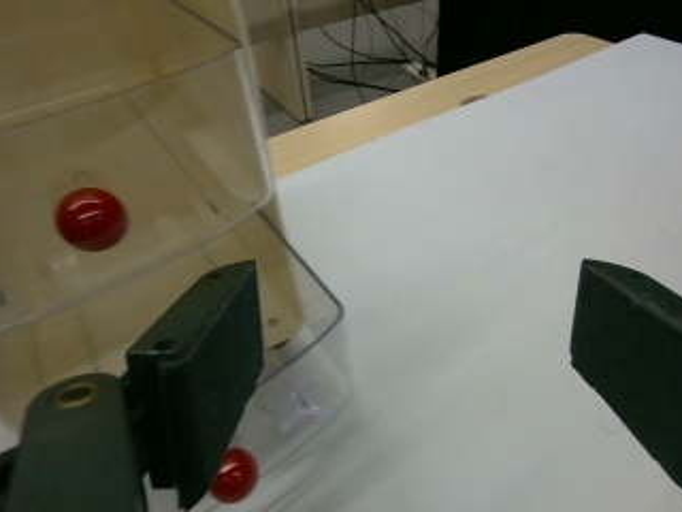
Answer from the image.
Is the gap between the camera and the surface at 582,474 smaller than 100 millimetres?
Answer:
no
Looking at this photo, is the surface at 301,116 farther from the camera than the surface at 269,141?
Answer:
yes
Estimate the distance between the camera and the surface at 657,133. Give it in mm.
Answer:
388 millimetres
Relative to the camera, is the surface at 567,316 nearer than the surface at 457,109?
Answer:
yes
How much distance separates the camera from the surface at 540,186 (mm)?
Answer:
348 millimetres
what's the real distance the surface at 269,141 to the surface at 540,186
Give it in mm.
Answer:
258 millimetres
